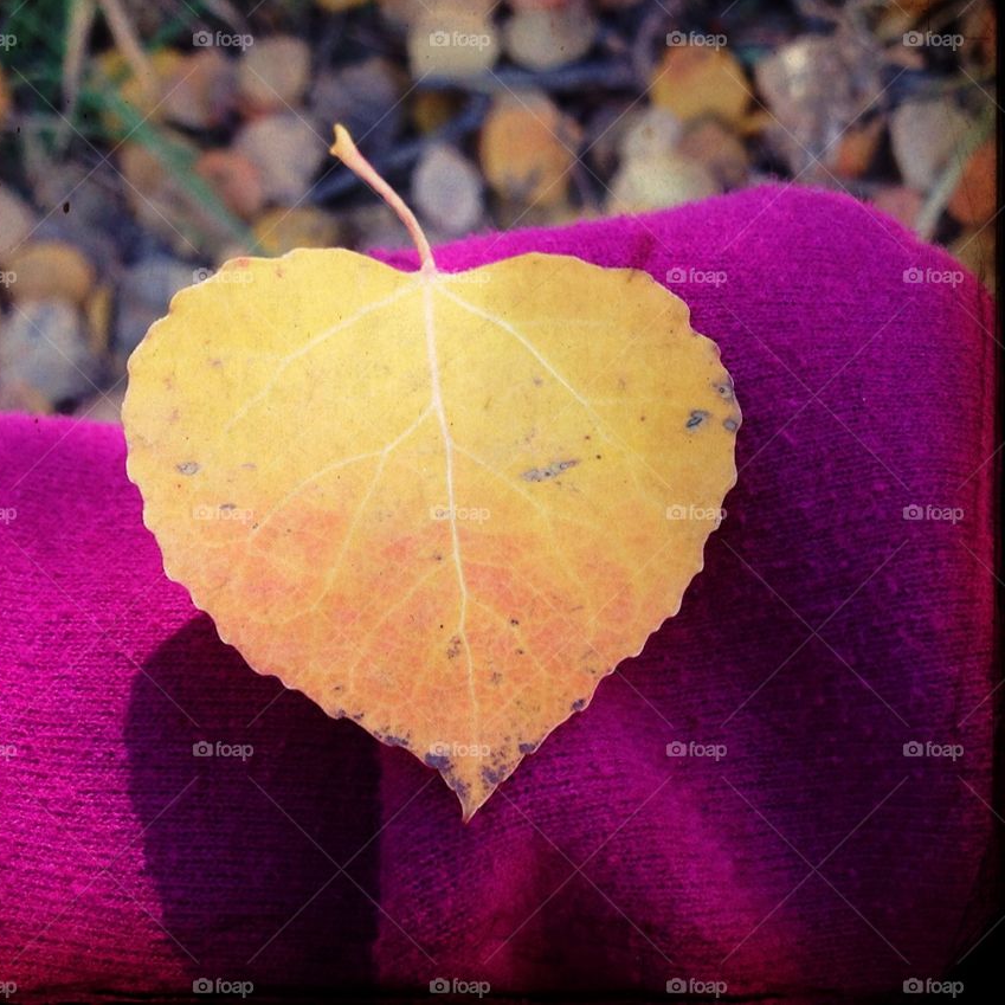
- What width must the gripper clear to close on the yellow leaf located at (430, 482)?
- 53 mm
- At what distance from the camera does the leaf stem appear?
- 141 mm
